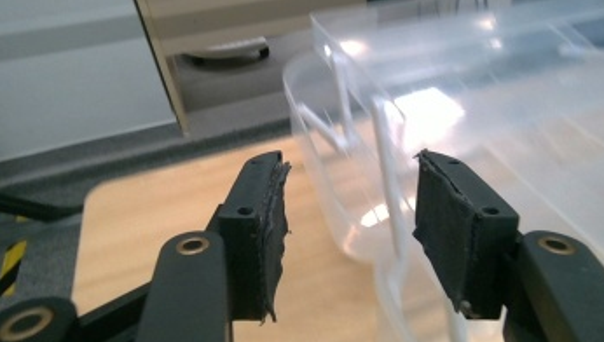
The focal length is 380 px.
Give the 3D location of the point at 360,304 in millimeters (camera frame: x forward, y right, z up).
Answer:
(324, 50, -113)

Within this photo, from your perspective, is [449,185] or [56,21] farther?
[56,21]

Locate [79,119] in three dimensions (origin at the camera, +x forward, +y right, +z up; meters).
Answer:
(1.343, -0.781, 0.182)

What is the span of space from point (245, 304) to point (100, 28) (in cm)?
134.9

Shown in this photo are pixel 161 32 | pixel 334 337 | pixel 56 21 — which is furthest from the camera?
pixel 161 32

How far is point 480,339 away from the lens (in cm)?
29.4

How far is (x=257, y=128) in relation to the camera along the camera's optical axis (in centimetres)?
151.4

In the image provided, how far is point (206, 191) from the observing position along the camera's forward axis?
0.434 meters

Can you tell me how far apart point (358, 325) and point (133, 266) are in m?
0.217

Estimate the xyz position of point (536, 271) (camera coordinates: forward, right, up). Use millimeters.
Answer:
(61, 38, -16)

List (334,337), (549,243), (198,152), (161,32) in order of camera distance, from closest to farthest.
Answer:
(549,243), (334,337), (161,32), (198,152)

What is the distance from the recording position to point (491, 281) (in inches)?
2.97

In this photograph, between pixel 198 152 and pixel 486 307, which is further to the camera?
pixel 198 152

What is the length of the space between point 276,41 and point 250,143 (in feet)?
2.876

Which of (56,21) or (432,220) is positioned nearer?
(432,220)

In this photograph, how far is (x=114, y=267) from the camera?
1.206ft

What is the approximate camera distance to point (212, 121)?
157.1 cm

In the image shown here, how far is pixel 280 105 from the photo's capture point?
1.618 meters

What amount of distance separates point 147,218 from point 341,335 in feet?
0.774

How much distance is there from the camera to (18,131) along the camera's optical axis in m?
1.302

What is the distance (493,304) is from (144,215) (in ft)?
1.298

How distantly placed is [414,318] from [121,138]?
4.528ft

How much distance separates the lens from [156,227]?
1.311 ft
